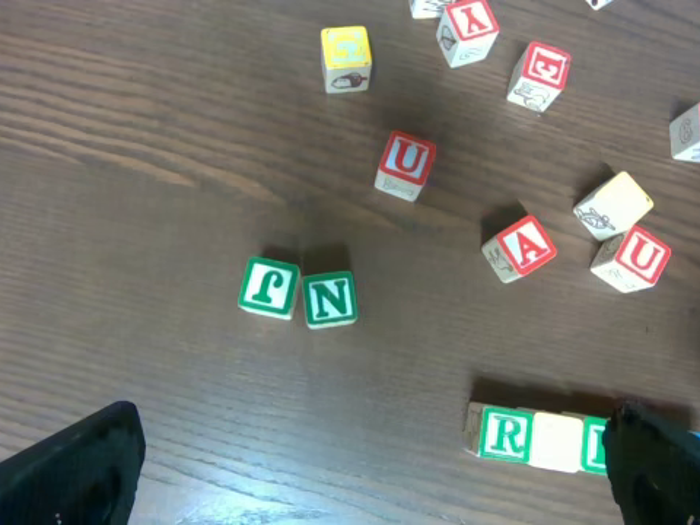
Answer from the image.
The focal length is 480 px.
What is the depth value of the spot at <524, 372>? The spot at <524, 372> sits about 30.1 centimetres away.
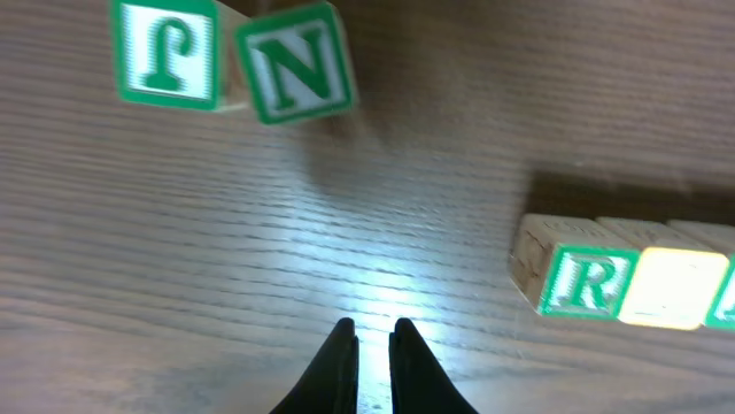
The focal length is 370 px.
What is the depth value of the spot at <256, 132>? The spot at <256, 132> sits about 14.1 centimetres away.
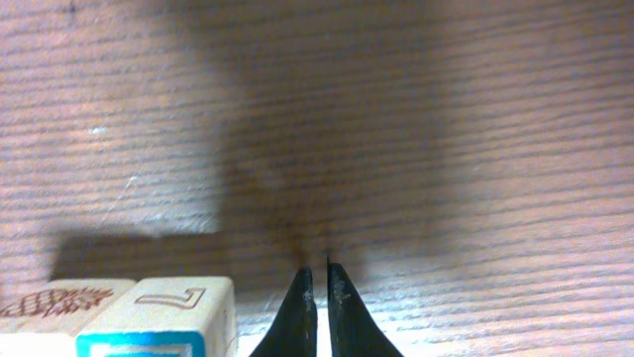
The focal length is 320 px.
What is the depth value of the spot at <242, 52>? The spot at <242, 52> sits about 9.6 centimetres away.
